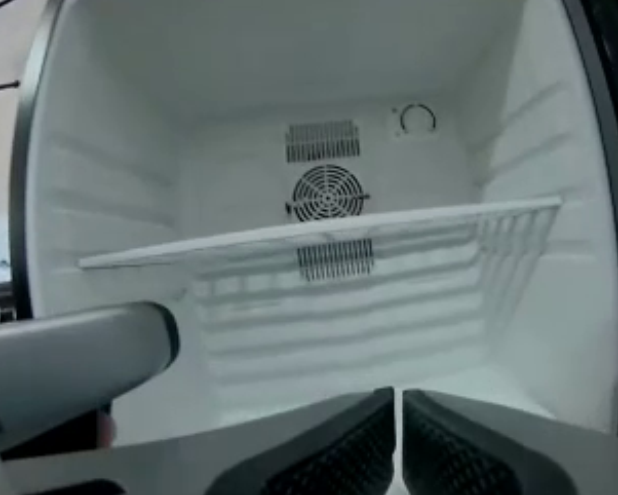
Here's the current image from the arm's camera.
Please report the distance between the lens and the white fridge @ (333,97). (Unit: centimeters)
37.6
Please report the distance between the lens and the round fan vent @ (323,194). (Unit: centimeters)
37.8
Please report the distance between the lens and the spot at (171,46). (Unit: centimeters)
27.7
